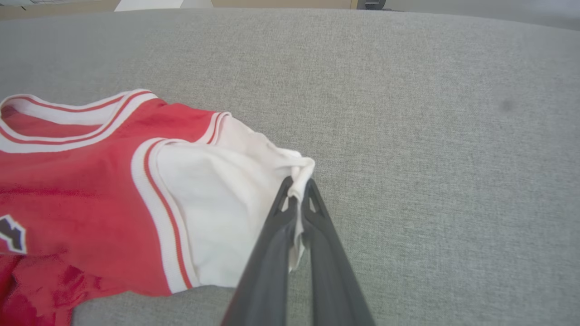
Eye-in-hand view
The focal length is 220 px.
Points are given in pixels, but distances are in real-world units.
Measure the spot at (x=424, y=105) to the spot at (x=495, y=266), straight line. 11.8 centimeters
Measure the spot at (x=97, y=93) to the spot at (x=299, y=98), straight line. 19.0 centimeters
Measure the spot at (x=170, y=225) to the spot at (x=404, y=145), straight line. 16.7 centimeters
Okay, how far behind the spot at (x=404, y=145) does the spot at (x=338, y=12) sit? 6.8 centimeters
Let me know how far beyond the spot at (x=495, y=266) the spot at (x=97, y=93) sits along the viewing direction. 7.1 centimeters
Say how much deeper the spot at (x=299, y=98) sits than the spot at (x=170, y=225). 5.0 centimeters
